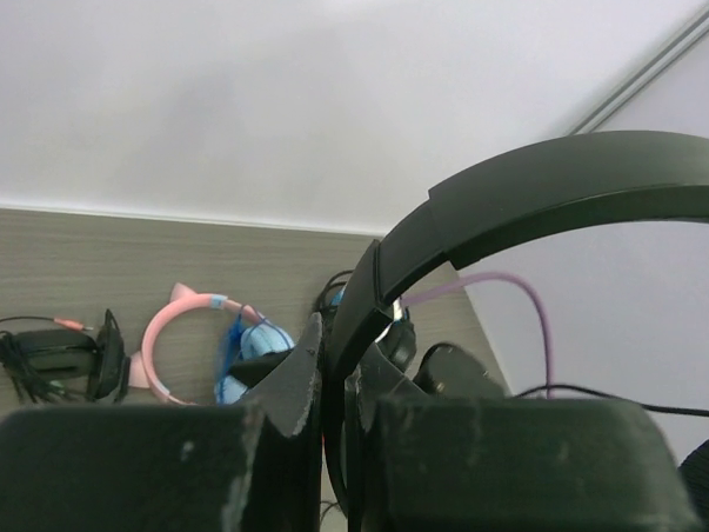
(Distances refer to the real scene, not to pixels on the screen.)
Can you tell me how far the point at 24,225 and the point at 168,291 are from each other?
0.684 feet

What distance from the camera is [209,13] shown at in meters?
0.503

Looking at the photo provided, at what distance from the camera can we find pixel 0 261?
580 millimetres

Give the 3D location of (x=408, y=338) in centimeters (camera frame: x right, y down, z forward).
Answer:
(8.6, 11.6, 74.3)

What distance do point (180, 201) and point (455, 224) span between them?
727 mm

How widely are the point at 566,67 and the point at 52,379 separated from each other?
33.51 inches

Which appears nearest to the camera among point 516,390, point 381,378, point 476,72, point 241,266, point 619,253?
point 381,378

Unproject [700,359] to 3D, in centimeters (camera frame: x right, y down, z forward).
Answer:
(53.9, 14.6, 71.7)

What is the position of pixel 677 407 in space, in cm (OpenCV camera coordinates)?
(52.0, 22.8, 73.8)

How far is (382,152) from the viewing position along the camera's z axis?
790 mm

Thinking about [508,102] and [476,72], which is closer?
[476,72]

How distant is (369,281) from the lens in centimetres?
9.4

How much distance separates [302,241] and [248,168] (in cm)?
19.3

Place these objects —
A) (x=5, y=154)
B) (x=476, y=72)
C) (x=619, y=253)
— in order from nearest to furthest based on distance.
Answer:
1. (x=5, y=154)
2. (x=476, y=72)
3. (x=619, y=253)

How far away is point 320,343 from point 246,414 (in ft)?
0.288

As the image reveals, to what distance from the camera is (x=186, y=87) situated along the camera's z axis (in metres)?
0.569

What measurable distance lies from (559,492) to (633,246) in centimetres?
90.9

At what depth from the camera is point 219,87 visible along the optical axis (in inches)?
23.00

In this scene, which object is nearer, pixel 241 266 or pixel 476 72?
pixel 476 72

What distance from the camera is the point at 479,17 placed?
0.615 meters

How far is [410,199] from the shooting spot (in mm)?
939

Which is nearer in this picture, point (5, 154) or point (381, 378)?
point (381, 378)

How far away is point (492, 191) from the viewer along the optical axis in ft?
0.268
